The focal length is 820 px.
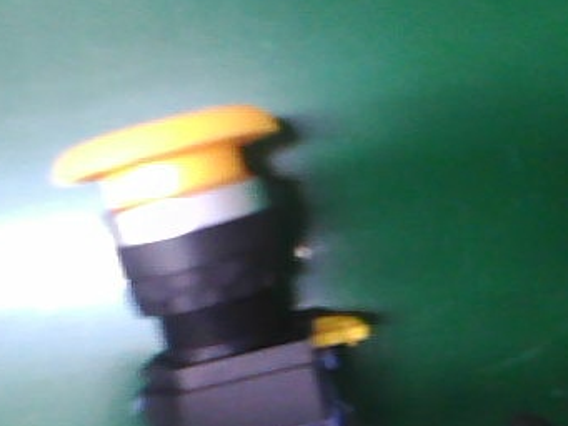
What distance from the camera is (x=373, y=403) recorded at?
16.1cm

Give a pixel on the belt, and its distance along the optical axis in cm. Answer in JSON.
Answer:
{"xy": [195, 262], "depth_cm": 13.2}

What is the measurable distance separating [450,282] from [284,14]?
6.1 cm

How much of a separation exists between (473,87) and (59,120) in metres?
0.08

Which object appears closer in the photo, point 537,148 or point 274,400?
point 274,400

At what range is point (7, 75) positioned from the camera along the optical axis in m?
0.17

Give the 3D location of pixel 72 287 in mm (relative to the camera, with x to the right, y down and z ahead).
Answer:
(-43, 15, 165)

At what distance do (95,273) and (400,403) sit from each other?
0.07 metres

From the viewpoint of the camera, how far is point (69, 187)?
165 millimetres

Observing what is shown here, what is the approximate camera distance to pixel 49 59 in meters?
0.17

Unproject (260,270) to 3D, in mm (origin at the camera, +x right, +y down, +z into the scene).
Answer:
(-4, 10, 138)

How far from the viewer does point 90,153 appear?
13.8 centimetres

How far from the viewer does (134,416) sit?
0.17 metres

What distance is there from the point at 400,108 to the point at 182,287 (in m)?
0.06

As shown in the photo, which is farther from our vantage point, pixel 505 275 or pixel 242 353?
pixel 505 275

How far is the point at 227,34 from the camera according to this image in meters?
0.16

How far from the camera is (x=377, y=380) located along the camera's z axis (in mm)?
161
